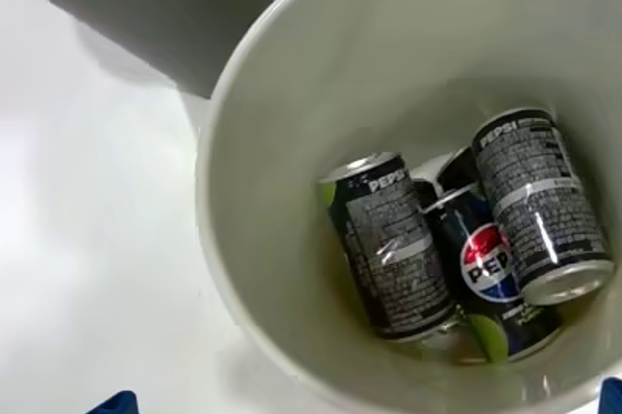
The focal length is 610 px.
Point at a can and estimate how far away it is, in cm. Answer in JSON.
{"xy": [554, 238], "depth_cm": 30.9}
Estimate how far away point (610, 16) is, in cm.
25.3
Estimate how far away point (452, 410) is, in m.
0.234
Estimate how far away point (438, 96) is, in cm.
38.0
